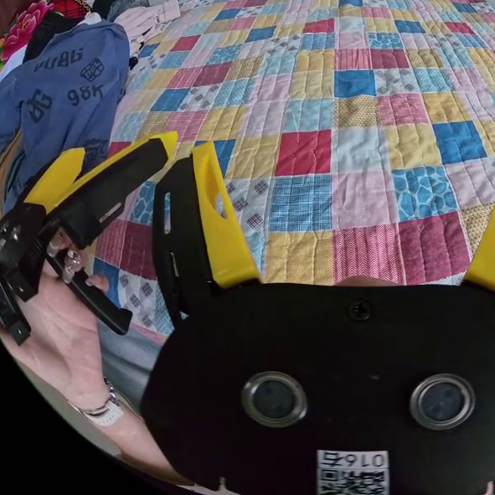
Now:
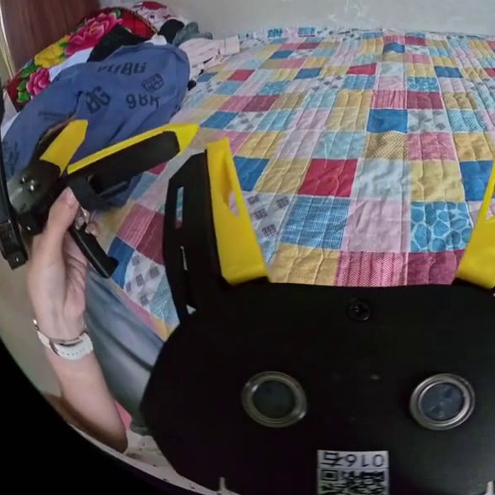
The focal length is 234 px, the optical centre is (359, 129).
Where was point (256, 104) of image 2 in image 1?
[208, 75]
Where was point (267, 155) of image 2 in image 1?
[232, 134]
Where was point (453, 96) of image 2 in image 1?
[418, 54]
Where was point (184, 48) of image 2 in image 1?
[121, 21]
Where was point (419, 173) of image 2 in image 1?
[395, 140]
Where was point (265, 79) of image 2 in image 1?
[213, 45]
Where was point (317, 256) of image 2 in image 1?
[310, 240]
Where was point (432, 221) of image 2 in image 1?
[415, 188]
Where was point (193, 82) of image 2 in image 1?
[135, 59]
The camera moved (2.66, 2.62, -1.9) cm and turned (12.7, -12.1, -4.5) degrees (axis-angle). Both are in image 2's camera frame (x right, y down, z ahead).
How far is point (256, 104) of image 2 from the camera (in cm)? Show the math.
Same point in image 1: (208, 75)
Lens distortion: too large to triangulate
Estimated depth ≈ 46.6 cm
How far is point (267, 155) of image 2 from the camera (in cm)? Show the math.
Same point in image 1: (232, 134)
Lens distortion: too large to triangulate
Estimated depth ≈ 33.9 cm
